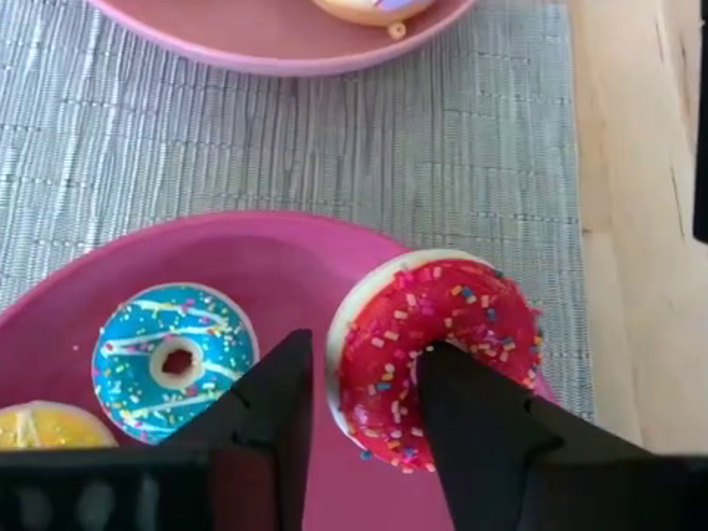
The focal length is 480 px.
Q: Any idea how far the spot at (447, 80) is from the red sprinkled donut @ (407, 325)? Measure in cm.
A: 14.9
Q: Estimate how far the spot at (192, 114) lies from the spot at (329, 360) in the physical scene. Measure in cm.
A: 12.7
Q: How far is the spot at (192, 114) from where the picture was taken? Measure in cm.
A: 18.2
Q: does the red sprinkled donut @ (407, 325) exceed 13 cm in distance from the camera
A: no
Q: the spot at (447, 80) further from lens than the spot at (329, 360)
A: yes
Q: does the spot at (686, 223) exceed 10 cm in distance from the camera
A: yes
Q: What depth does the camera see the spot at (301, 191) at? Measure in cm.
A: 18.3
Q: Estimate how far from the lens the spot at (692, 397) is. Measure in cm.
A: 19.4
